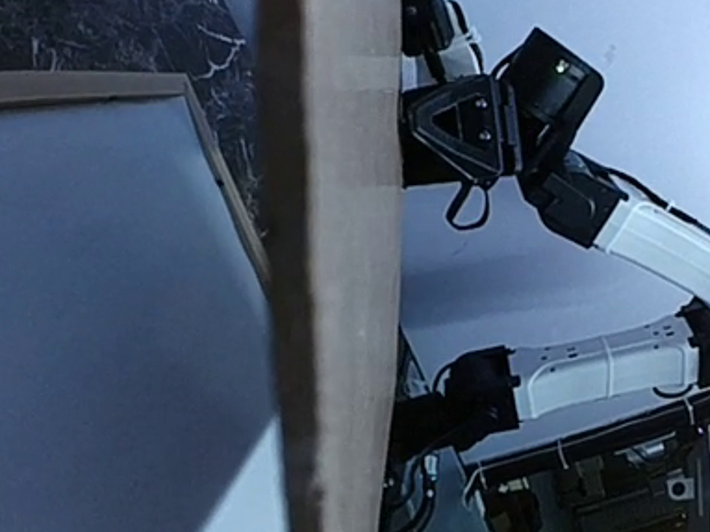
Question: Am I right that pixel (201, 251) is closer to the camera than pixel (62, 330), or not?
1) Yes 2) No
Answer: 2

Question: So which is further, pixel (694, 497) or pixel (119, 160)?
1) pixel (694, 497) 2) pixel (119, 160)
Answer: 1

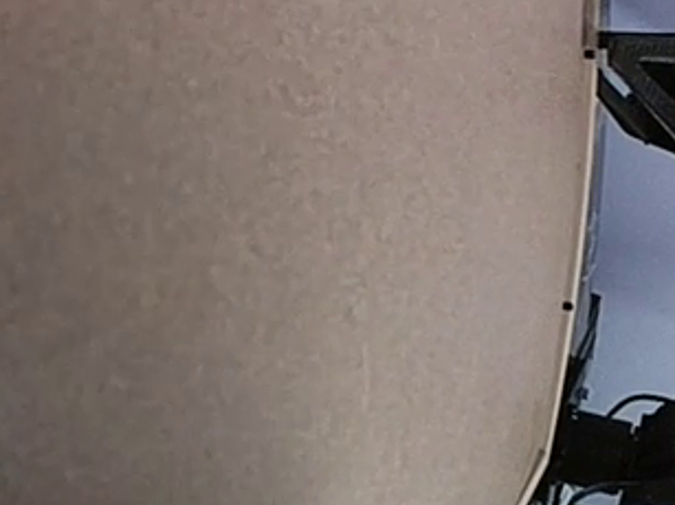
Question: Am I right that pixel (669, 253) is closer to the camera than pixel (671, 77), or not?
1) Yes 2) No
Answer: 2

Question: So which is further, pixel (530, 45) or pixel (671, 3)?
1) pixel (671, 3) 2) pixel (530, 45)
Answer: 1

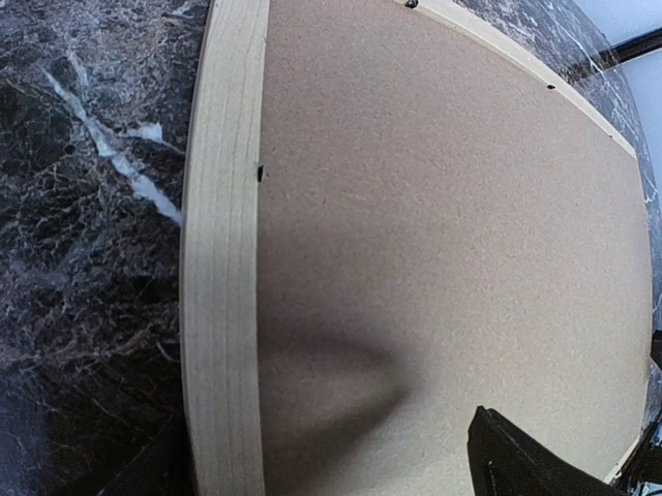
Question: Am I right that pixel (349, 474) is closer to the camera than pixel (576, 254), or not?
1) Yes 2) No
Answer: 1

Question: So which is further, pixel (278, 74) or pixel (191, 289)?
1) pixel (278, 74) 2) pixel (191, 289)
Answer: 1

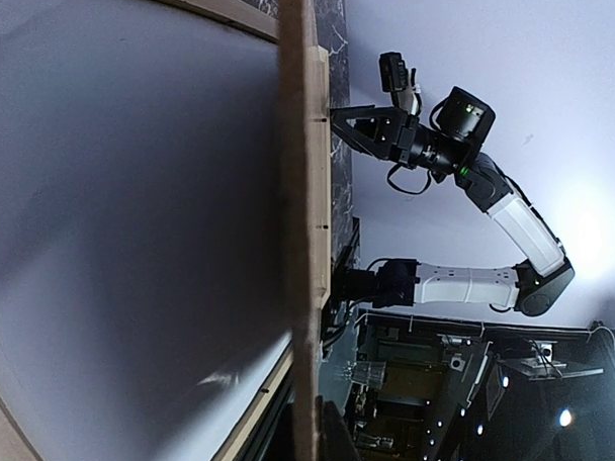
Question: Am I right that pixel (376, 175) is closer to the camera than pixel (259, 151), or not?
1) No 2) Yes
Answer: 1

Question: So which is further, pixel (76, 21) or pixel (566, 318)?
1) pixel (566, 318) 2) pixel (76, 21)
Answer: 1

